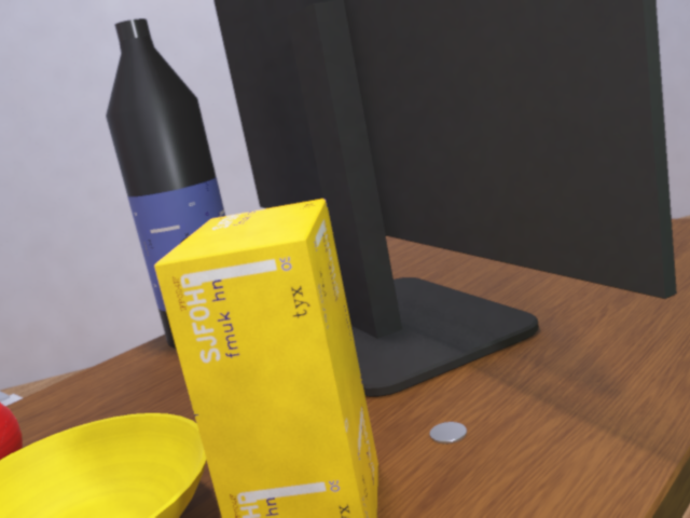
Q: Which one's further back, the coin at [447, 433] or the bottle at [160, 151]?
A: bottle
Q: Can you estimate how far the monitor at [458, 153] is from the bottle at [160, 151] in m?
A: 0.301
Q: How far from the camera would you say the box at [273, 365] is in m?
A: 0.288
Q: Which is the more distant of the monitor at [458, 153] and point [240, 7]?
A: point [240, 7]
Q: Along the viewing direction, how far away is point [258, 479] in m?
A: 0.303
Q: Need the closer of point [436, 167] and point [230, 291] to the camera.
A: point [230, 291]
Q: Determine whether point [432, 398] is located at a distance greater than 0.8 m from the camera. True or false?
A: False.
